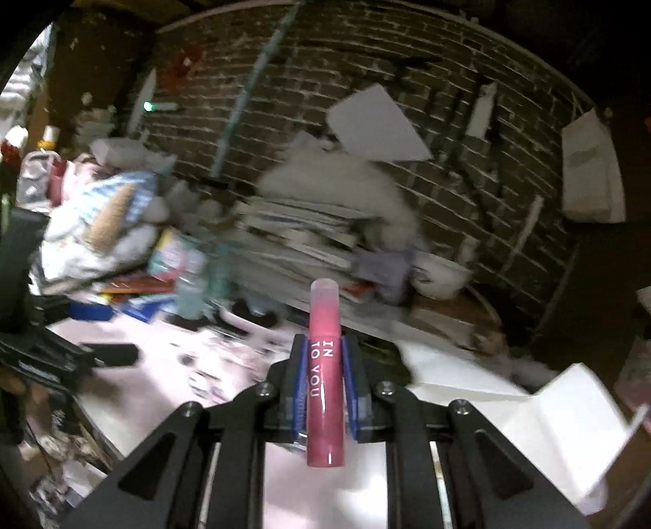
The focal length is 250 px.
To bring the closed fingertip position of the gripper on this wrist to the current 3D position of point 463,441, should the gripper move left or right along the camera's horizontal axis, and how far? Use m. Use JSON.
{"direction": "right", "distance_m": 0.034}

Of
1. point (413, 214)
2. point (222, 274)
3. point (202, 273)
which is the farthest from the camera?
point (413, 214)

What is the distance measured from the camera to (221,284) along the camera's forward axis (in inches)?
15.48

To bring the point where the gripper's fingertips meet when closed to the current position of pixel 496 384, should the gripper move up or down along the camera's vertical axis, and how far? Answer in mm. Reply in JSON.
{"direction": "down", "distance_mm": 74}

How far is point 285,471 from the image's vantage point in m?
0.19

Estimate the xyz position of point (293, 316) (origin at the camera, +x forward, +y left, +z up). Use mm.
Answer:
(402, 53, -67)

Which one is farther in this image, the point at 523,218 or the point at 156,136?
the point at 156,136

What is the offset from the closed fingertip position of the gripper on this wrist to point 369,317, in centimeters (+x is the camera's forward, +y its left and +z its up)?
(24.1, -6.5, -2.7)

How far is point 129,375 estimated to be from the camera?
0.673 ft

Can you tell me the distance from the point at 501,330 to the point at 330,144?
63.2cm

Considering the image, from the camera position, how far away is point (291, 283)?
0.40 metres

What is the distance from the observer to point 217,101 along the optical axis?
72.0cm

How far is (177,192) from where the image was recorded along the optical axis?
1.520 ft

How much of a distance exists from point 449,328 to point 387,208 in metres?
0.28

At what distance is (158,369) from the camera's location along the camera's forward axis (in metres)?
0.24

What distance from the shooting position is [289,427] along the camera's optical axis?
62mm

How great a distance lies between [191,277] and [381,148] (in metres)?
0.58

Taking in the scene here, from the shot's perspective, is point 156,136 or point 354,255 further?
point 156,136

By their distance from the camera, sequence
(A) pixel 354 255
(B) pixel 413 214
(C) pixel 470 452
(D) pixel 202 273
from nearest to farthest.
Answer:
(C) pixel 470 452 → (D) pixel 202 273 → (A) pixel 354 255 → (B) pixel 413 214

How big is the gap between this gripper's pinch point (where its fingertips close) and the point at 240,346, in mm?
217

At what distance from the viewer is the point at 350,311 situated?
1.225 feet

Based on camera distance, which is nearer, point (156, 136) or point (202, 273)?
point (202, 273)

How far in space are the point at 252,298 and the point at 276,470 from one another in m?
0.25

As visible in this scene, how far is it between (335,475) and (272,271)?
0.32 m

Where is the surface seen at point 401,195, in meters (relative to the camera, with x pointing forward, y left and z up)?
(0.521, -0.171, 0.178)

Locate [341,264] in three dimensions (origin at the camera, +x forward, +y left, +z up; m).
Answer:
(0.405, -0.027, 0.018)

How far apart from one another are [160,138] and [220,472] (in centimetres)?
126.6
